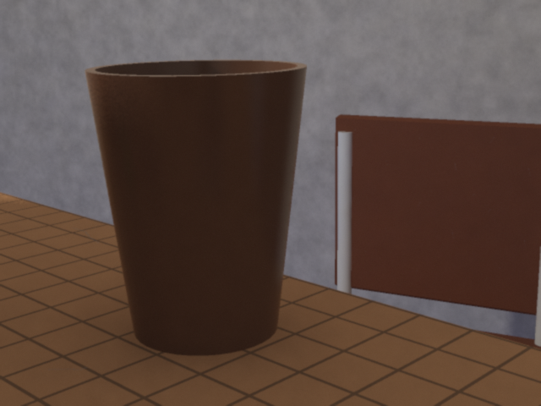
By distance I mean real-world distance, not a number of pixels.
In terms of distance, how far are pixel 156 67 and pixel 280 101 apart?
64mm

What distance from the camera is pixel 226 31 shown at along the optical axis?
95.41 inches

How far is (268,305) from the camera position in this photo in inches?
10.37

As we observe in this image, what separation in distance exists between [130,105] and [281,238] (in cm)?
6.4

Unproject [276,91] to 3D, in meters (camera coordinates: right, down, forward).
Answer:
(0.002, -0.032, 0.239)

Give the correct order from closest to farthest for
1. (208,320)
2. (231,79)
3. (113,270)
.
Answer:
1. (231,79)
2. (208,320)
3. (113,270)

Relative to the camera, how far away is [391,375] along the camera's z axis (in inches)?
9.50

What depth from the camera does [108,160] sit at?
0.25 m

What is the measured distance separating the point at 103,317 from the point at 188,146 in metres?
0.09

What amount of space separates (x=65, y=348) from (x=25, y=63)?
269.4 centimetres

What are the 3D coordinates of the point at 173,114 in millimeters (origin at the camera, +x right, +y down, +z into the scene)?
(-27, -25, 230)

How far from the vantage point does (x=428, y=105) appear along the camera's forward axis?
2.20 metres

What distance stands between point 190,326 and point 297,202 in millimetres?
2189

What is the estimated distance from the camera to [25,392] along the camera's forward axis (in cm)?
23.4

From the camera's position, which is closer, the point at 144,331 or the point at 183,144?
the point at 183,144

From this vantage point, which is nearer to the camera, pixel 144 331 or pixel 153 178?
pixel 153 178

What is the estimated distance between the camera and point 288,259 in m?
2.49

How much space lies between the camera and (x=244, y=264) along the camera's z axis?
9.85 inches

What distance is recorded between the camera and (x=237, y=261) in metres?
0.25

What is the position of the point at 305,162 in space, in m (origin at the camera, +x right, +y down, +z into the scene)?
(0.102, -0.116, 2.399)

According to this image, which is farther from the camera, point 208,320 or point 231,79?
point 208,320

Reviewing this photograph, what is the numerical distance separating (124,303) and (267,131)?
100mm

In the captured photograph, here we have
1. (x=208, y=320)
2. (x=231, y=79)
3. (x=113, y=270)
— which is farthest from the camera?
(x=113, y=270)
